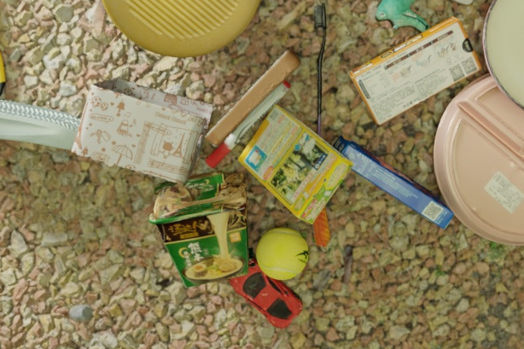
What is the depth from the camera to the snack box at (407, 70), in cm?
98.8
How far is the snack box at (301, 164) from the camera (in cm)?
94.3
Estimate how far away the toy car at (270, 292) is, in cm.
100.1
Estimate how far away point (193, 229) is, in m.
0.901
